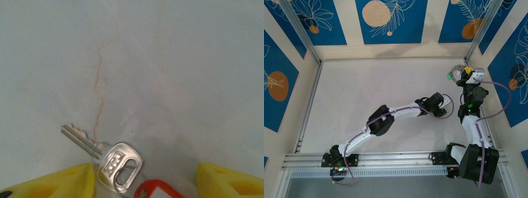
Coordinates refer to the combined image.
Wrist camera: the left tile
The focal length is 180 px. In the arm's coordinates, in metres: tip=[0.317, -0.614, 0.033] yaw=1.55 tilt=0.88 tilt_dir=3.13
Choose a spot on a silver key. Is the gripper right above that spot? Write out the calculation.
Silver key: at (117, 165)
Spot straight below the gripper: (145, 172)
Error right in the image ≈ -0.015 m
Error up in the image ≈ 0.004 m
Image right, in the arm's axes = (cos(yaw), sin(yaw)) = (cos(1.55), sin(1.55)) = (0.021, 1.000)
Image up, in the arm's axes = (-sin(yaw), cos(yaw)) = (-1.000, 0.021)
Move = error right × image right + error up × image up = -0.015 × (0.021, 1.000) + 0.004 × (-1.000, 0.021) = (-0.004, -0.015) m
Target = tip + move = (0.317, -0.614) + (-0.004, -0.015) = (0.313, -0.629) m
Distance to move = √((-0.004)² + (-0.015)²) = 0.016 m
Lined up (within 0.02 m)? 0.016 < 0.02, so yes
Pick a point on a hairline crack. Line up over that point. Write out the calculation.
Hairline crack: at (97, 74)
Spot straight below the gripper: (145, 172)
Error right in the image ≈ -0.031 m
Error up in the image ≈ 0.062 m
Image right, in the arm's axes = (cos(yaw), sin(yaw)) = (cos(1.55), sin(1.55)) = (0.021, 1.000)
Image up, in the arm's axes = (-sin(yaw), cos(yaw)) = (-1.000, 0.021)
Move = error right × image right + error up × image up = -0.031 × (0.021, 1.000) + 0.062 × (-1.000, 0.021) = (-0.063, -0.030) m
Target = tip + move = (0.317, -0.614) + (-0.063, -0.030) = (0.254, -0.644) m
Distance to move = √((-0.063)² + (-0.030)²) = 0.070 m
Lined up already (within 0.02 m)? 0.070 ≥ 0.02, so no
